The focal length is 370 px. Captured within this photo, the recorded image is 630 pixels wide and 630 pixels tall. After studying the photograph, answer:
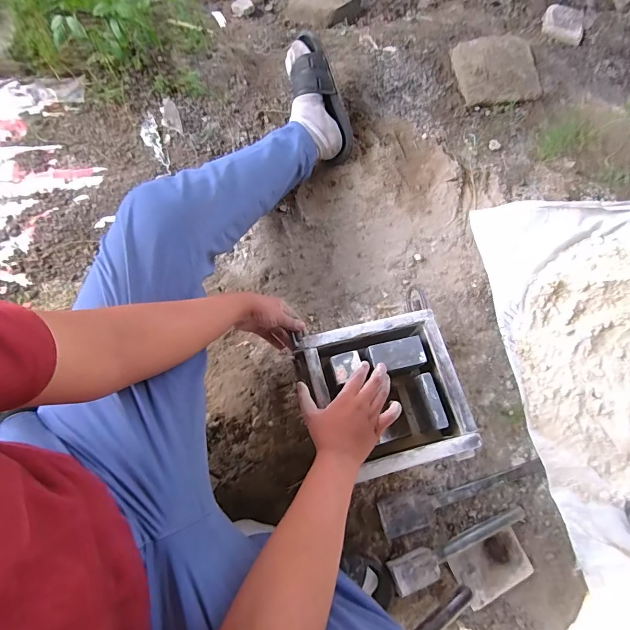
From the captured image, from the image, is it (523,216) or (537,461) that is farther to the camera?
(523,216)

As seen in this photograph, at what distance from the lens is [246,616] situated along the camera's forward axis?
0.960ft

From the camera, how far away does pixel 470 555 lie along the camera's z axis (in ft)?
2.104

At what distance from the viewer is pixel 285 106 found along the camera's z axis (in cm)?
92.6

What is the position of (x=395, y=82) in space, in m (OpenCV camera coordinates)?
(0.217, -0.628, 0.992)

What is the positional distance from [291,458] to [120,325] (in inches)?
16.12

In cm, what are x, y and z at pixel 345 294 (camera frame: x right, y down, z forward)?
(6.7, -4.5, 80.0)

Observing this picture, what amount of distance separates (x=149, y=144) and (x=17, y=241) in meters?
0.353

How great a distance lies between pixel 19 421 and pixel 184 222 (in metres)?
0.324

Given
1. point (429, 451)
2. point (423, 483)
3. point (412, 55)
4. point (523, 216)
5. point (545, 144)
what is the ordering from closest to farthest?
point (429, 451)
point (423, 483)
point (523, 216)
point (545, 144)
point (412, 55)

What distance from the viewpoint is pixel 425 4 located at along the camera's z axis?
4.320 ft

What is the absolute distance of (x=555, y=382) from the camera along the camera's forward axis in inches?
28.29

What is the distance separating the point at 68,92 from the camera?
2.891 feet

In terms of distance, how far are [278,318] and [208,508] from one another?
311 millimetres

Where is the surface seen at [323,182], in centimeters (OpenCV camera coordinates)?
(2.2, -32.3, 89.4)

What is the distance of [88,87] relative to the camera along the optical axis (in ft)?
2.906

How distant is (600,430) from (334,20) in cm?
139.2

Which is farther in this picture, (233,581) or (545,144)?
(545,144)

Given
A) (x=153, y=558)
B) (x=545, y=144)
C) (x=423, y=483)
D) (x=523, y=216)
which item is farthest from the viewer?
(x=545, y=144)

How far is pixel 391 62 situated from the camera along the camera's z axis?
1028 mm

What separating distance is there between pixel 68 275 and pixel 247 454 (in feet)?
1.709

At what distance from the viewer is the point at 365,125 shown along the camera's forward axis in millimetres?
927

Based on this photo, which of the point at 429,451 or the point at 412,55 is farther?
the point at 412,55
